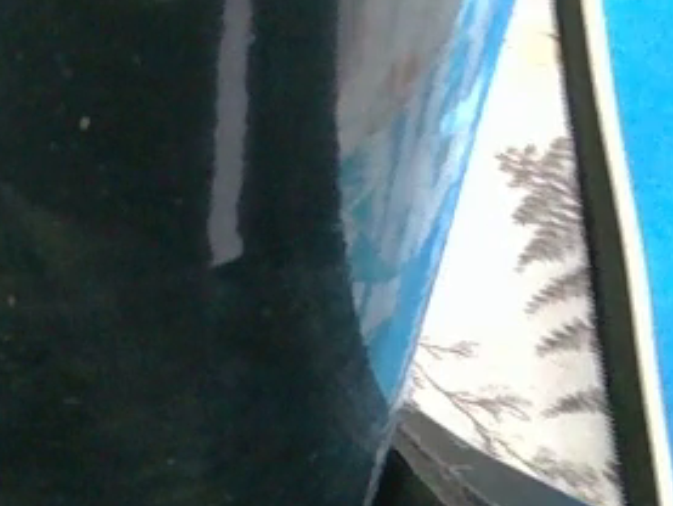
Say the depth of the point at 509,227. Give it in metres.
0.339
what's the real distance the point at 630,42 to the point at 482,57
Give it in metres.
0.261
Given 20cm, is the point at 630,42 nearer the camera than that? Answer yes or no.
no
